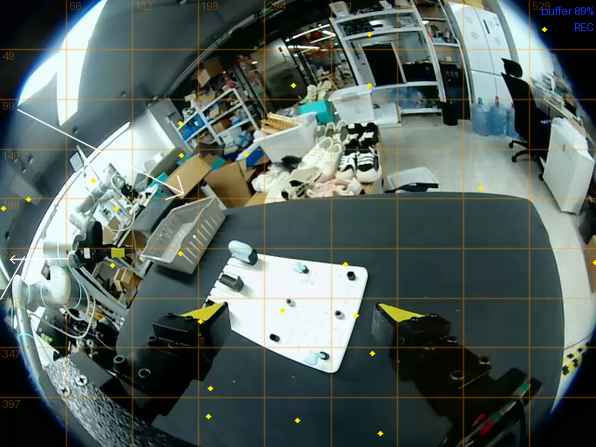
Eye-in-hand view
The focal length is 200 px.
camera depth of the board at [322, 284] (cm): 29.2
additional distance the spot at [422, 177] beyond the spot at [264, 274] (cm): 97.7
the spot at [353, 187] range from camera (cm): 69.3
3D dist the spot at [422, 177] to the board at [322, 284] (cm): 149.9
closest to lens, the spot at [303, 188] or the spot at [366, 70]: spot at [303, 188]
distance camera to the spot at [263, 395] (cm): 20.9
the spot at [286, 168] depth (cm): 105.5
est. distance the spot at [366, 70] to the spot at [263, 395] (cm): 315.6
